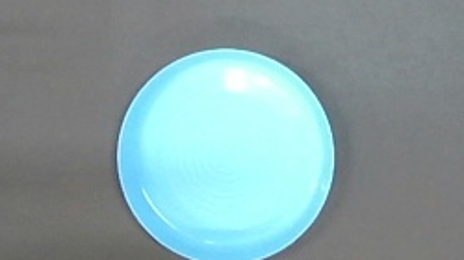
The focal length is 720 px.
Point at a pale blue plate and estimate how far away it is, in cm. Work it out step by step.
Position in the image: (225, 158)
Edges: (117, 156), (333, 156)
Span in pixels = 333 − 117 = 216 px
Actual span ≈ 18.5 cm
Distance = focal length × actual span ÷ span in pixels = 720 × 18.5 ÷ 216 = 61.7 cm
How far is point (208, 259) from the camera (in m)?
0.620
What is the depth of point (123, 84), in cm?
62.7
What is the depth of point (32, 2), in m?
0.624
